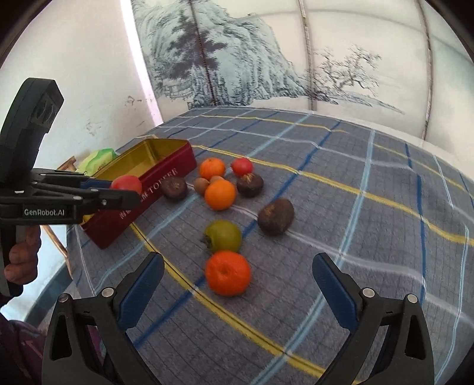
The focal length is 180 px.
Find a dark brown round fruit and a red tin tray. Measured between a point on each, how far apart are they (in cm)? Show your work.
Dark brown round fruit: pixel (275, 218), depth: about 18.0 cm
Red tin tray: pixel (145, 160), depth: about 40.9 cm
Difference across the image: about 29.3 cm
Depth difference = 40.9 - 18.0 = 22.9 cm
Distance = sqrt(difference across the image^2 + depth difference^2) = sqrt(29.3^2 + 22.9^2) = 37.2 cm
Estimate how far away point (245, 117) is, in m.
0.54
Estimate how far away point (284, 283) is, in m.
0.15
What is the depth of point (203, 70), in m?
0.74
